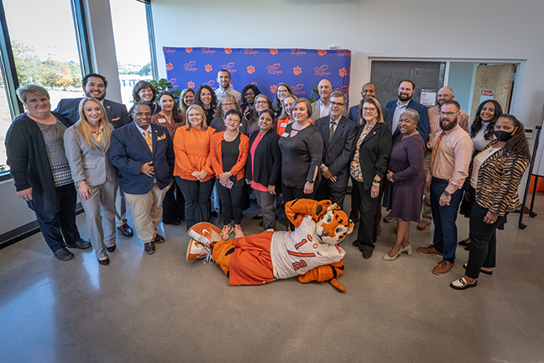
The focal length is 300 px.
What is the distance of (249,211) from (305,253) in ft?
6.66

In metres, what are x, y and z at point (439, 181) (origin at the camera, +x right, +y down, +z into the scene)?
(1.60, 0.00, 2.92)

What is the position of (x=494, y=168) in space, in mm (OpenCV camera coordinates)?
(1801, -105, 2461)

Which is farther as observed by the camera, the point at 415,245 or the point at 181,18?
the point at 181,18

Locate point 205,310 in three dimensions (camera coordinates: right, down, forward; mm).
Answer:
(-562, 1085, 2564)

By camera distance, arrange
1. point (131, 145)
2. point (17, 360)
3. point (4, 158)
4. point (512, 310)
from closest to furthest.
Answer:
point (17, 360) < point (512, 310) < point (131, 145) < point (4, 158)

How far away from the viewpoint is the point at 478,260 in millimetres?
2717

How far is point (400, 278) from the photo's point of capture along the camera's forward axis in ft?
9.79

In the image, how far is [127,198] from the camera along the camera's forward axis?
130 inches

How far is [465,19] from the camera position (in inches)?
190

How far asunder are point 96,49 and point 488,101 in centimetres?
536

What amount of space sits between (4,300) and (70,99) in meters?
2.15

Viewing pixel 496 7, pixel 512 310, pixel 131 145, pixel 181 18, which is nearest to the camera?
pixel 512 310

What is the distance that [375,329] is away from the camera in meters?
2.35

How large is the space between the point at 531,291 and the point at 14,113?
599cm

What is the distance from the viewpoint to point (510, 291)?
278 centimetres

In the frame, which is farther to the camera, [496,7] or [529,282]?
[496,7]

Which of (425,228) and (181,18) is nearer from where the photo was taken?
(425,228)

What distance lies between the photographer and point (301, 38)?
210 inches

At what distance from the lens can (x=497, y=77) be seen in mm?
5273

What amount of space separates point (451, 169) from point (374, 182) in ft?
2.27

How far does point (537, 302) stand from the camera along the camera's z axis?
8.72 feet

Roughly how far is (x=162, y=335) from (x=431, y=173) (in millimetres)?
2802
